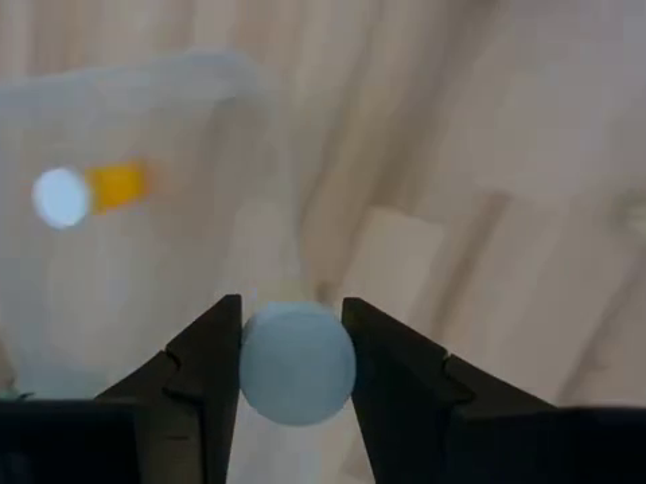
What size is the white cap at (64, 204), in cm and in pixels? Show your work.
True size ≈ 2.6 cm
Edges: (48, 171), (74, 224)
Apparent size = sqrt((74 - 48)^2 + (224 - 171)^2) = 59 px
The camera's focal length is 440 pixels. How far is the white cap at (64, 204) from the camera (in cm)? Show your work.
Distance from the camera = focal length * true size / apparent size = 440 * 2.6 / 59 = 19.4 cm
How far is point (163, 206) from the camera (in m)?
0.256
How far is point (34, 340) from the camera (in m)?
0.297
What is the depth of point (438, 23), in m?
0.208
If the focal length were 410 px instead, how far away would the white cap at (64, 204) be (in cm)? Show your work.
Distance from the camera = focal length * true size / apparent size = 410 * 2.6 / 59 = 18.1 cm
